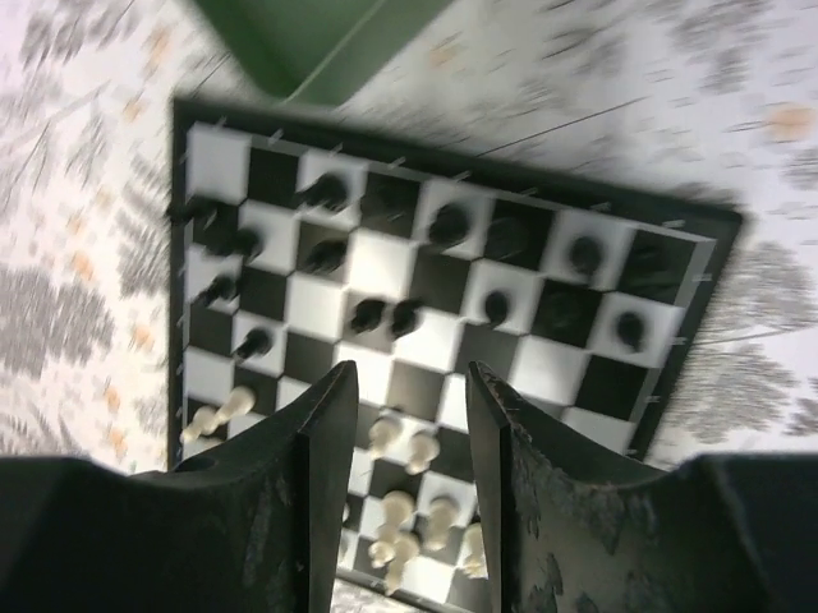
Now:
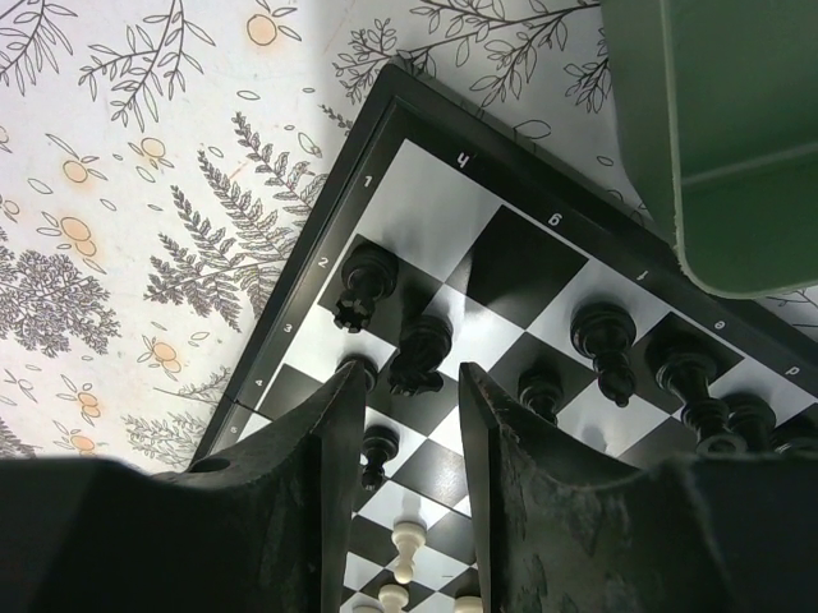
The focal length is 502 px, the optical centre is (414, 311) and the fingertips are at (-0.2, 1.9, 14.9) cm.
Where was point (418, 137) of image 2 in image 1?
[200, 116]
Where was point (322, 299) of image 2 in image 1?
[192, 241]
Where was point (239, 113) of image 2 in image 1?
[133, 158]
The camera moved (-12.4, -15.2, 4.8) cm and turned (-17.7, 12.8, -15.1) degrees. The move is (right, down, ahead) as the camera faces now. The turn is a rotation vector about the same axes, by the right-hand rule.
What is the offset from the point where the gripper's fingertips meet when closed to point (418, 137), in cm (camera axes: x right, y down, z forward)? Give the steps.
Same point in image 1: (200, 116)
Lens distortion: small
Corrected for the turn = (200, 116) rotated by (17.7, -12.8, 15.1) degrees = (88, -235)
Disparity in y = -235 - 137 = -372 px
Pixels from centre = -235 - 311 = -546 px
Depth = (focal length · move down - pixels from centre · move ahead) / disparity = (502 · (-15.2) - (-546) · 4.8) / (-372) = (-7630.4 - (-2620.8)) / (-372) = -5009.6 / (-372) = 13.5 cm
Right of the camera = (x - centre x) · depth / focal length = (418 - 414) · 13.5 / 502 = 0.1 cm
Down from the camera = (y - centre y) · depth / focal length = (137 - 311) · 13.5 / 502 = -4.7 cm
From the fingertips = (right, down, depth) - fingertips = (0.1, -4.7, 13.5) - (-0.2, 1.9, 14.9) = (0.3, -6.6, -1.4) cm
Between the fingers? no
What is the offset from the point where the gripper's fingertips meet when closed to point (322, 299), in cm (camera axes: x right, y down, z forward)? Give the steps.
Same point in image 1: (192, 241)
Lens distortion: small
Corrected for the turn = (192, 241) rotated by (17.7, -12.8, 15.1) degrees = (58, -45)
Disparity in y = -45 - 299 = -344 px
Pixels from centre = -45 - 311 = -356 px
Depth = (focal length · move down - pixels from centre · move ahead) / disparity = (502 · (-15.2) - (-356) · 4.8) / (-344) = (-7630.4 - (-1708.8)) / (-344) = -5921.6 / (-344) = 17.2 cm
Right of the camera = (x - centre x) · depth / focal length = (322 - 414) · 17.2 / 502 = -3.2 cm
Down from the camera = (y - centre y) · depth / focal length = (299 - 311) · 17.2 / 502 = -0.4 cm
From the fingertips = (right, down, depth) - fingertips = (-3.2, -0.4, 17.2) - (-0.2, 1.9, 14.9) = (-3.0, -2.3, 2.3) cm
Between the fingers? no
